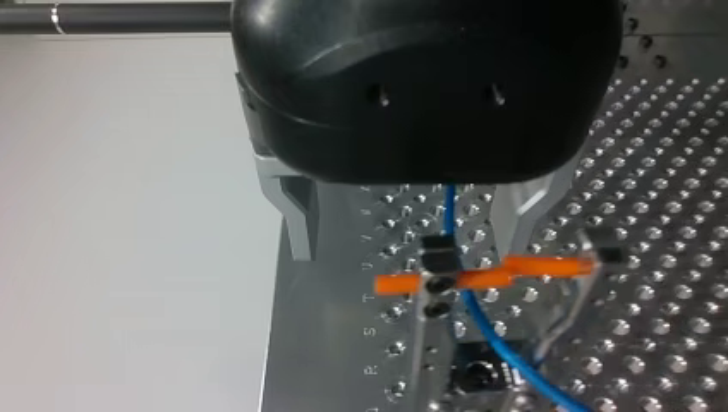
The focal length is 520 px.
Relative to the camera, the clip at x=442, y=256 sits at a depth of seventy-eight millimetres.
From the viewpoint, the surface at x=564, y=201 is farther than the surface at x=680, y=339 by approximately sixty-one millimetres.
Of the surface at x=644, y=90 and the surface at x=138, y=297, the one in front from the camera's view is the surface at x=138, y=297.
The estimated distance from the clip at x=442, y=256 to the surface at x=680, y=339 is two hundred thirty-one millimetres.
